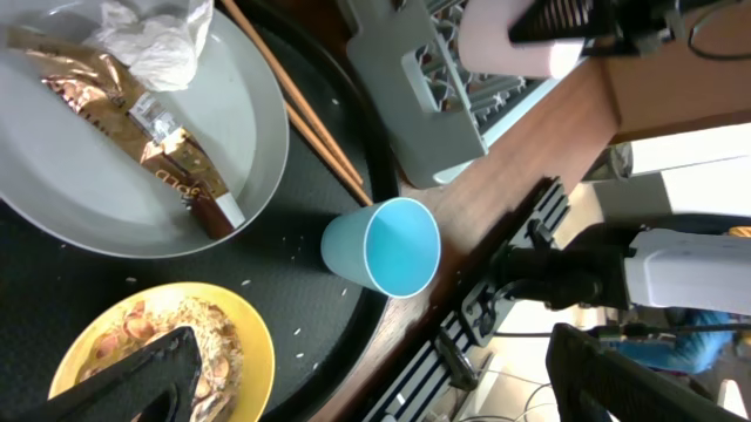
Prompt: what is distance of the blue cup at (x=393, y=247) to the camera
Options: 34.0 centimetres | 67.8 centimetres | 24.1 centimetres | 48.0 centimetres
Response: 34.0 centimetres

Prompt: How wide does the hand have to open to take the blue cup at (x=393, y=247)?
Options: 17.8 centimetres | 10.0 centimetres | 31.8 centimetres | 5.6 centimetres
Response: 10.0 centimetres

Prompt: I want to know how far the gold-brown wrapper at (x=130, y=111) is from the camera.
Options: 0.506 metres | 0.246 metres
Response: 0.246 metres

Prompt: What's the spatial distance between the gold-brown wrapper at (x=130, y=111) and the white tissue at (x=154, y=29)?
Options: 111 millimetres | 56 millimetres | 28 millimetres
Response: 56 millimetres

